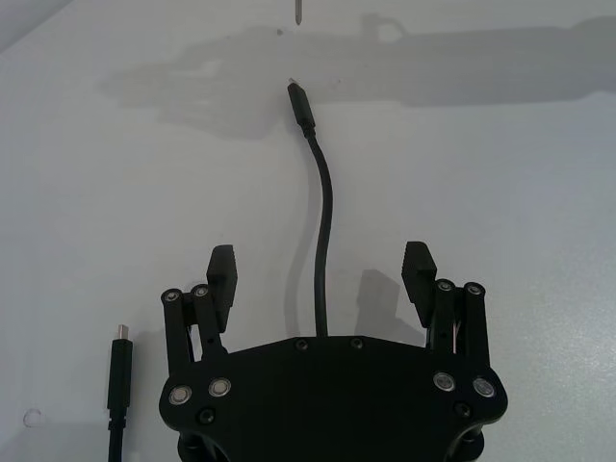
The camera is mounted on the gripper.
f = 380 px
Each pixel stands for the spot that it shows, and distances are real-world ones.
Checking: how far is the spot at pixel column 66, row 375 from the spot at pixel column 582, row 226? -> Around 282 millimetres.
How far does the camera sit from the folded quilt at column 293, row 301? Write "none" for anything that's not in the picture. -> none
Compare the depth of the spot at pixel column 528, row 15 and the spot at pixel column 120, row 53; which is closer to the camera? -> The spot at pixel column 528, row 15 is closer to the camera.
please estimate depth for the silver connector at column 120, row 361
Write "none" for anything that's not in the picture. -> Depth: 181 millimetres.
